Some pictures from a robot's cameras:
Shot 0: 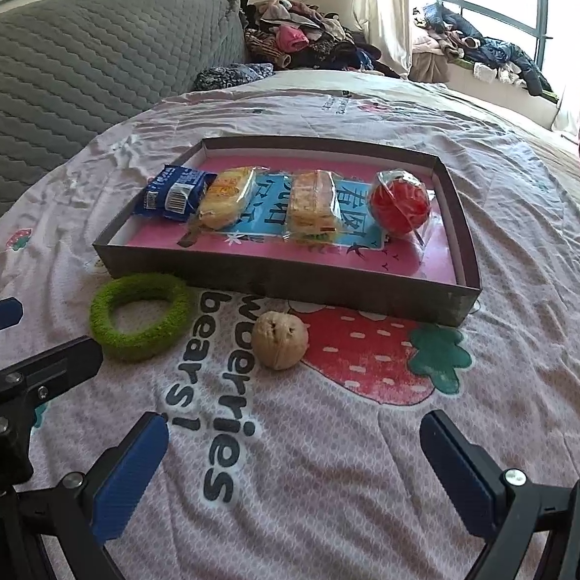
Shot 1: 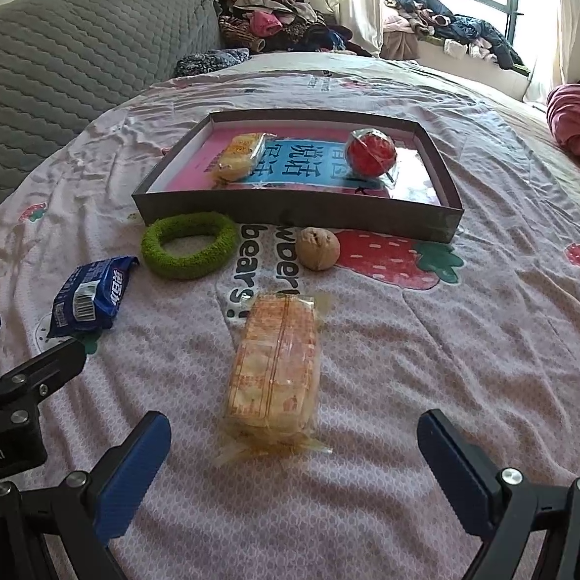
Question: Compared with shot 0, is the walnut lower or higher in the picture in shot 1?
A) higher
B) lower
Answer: A

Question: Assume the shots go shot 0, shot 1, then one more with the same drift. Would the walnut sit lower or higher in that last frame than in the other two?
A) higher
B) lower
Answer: A

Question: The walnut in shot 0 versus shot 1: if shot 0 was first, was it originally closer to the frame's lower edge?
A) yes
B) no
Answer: A

